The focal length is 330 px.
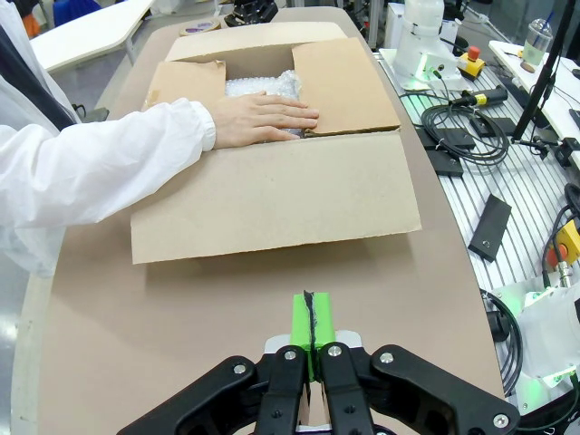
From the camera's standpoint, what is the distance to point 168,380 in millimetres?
330

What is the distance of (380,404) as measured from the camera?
0.314 feet

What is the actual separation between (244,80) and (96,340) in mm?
480

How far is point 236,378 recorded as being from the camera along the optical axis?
0.304 ft

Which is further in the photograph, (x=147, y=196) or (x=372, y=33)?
(x=372, y=33)

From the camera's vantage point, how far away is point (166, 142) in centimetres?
33.4

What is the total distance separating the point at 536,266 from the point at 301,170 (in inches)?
21.07

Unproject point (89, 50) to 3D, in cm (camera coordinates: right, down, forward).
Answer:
(-69.5, -59.7, 88.8)

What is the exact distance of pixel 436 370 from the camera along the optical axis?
0.086 m

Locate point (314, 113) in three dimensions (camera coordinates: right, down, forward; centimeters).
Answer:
(3.3, -13.6, 40.3)

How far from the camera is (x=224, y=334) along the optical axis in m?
0.359

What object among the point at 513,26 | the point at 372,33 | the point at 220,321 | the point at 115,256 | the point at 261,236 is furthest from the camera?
the point at 513,26

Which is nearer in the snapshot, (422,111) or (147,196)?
(147,196)

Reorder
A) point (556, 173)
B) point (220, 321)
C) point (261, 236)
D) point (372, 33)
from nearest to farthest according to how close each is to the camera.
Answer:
point (261, 236)
point (220, 321)
point (556, 173)
point (372, 33)

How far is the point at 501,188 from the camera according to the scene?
2.080 ft

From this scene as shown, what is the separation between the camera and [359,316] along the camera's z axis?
0.364 metres

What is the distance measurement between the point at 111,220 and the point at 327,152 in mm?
338

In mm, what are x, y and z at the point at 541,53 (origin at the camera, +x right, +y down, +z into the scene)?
(821, -540, 726)

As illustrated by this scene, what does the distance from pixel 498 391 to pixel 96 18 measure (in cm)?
176.5

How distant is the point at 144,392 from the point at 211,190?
0.250 m

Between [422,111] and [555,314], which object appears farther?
[422,111]

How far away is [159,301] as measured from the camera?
0.383 m

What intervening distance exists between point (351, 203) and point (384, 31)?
2562mm
